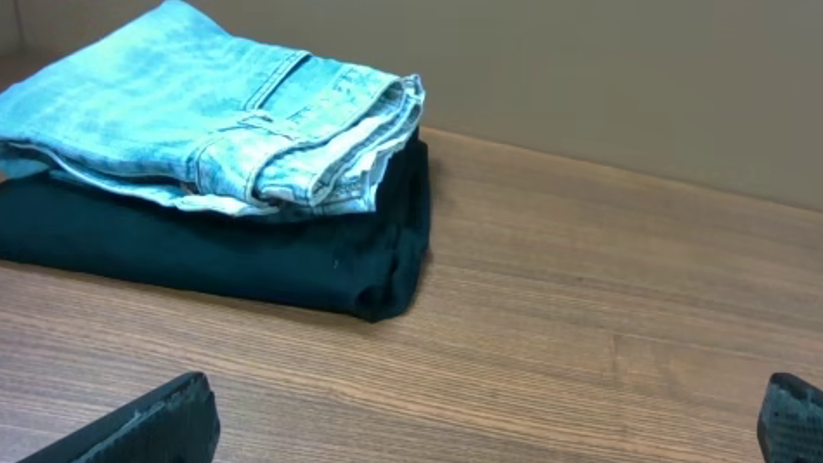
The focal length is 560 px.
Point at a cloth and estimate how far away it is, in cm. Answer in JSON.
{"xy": [189, 117], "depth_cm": 36.5}
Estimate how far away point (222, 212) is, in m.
0.323
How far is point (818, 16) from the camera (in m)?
0.525
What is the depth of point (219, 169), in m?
0.325
